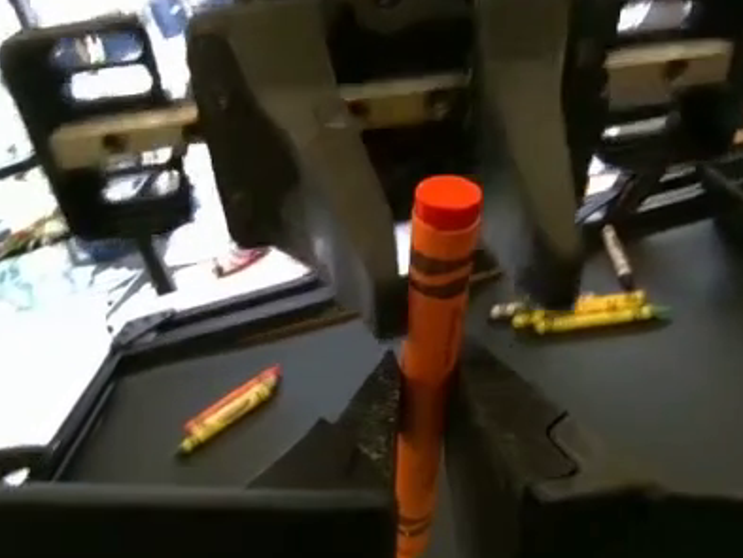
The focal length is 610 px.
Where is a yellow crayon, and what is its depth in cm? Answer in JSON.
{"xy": [254, 398], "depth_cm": 48.5}
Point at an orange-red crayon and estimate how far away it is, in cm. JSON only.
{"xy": [449, 193], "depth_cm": 8.1}
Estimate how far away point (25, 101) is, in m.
0.15
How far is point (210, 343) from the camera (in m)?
0.60
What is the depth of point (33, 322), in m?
3.40
